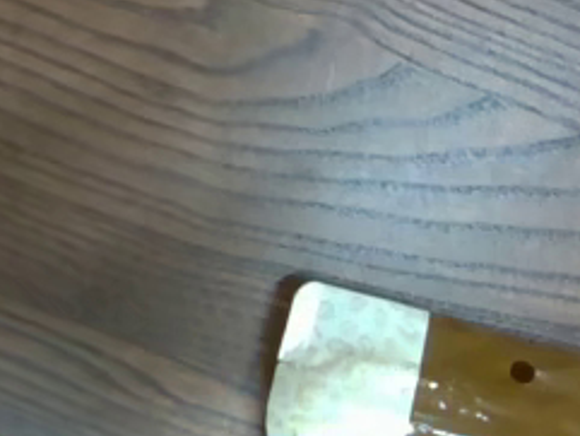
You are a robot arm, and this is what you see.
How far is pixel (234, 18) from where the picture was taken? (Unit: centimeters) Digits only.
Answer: 26.5
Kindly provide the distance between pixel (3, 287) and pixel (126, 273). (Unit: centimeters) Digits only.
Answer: 4.4
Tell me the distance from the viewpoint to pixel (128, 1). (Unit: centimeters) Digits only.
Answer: 26.1
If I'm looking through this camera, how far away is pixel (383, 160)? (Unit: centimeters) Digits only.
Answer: 27.4
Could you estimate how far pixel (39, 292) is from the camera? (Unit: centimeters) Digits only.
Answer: 26.4
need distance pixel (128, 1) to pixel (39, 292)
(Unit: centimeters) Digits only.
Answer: 10.3
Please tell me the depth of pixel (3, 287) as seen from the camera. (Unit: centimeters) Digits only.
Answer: 26.2
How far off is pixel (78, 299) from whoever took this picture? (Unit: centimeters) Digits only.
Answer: 26.6
